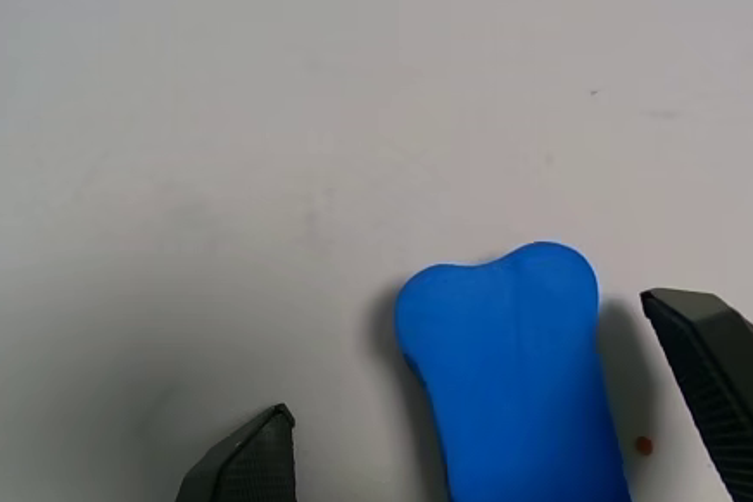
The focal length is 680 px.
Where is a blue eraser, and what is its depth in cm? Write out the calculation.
Position in the image: (498, 335)
Opposite edges: (446, 464), (612, 425)
Apparent size = sqrt((612 - 446)**2 + (464 - 425)**2) = 171 px
True size ~ 3.5 cm
Distance = focal length * true size / apparent size = 680 * 3.5 / 171 = 13.9 cm
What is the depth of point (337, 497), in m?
0.153
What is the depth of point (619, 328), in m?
0.162
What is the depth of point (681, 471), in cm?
15.6
